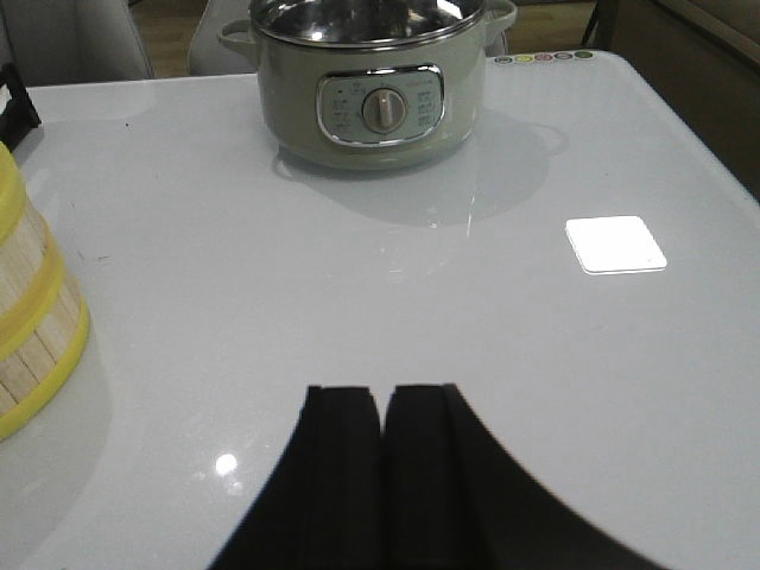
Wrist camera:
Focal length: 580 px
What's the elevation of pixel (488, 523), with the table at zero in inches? around 10.3 inches
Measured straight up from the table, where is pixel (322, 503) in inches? around 10.2 inches
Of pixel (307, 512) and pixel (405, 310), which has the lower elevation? pixel (405, 310)
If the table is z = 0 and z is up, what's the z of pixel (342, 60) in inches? around 5.2 inches
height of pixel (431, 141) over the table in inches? around 1.8 inches
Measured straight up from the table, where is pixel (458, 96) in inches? around 3.2 inches
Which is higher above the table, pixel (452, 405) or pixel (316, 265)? pixel (452, 405)
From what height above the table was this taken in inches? around 13.2 inches
